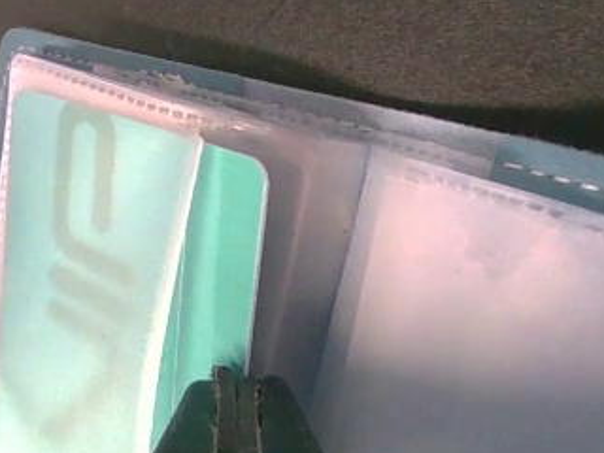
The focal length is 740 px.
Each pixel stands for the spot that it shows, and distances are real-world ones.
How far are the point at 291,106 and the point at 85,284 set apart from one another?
42 millimetres

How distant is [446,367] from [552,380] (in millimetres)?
13

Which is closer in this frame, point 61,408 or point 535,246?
point 535,246

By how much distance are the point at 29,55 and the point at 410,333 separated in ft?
0.25

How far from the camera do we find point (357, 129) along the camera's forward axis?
0.334 ft

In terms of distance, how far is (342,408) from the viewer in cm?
10.6

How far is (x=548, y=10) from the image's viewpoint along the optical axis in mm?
90

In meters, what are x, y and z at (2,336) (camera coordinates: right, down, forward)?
(-0.052, 0.019, 0.125)

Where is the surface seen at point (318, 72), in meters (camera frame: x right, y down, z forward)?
(0.002, -0.022, 0.106)

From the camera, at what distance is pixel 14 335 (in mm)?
124

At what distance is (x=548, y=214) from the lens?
3.57 inches

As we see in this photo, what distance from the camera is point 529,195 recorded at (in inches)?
3.60

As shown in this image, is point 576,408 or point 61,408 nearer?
point 576,408

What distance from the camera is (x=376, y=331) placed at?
0.10 metres

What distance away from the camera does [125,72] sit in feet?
0.40

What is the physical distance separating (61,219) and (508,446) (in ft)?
0.24

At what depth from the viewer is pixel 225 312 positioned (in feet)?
0.33

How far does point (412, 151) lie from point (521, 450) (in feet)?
0.13

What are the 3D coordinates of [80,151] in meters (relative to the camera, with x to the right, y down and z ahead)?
(-0.034, -0.012, 0.112)

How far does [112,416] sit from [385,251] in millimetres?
49
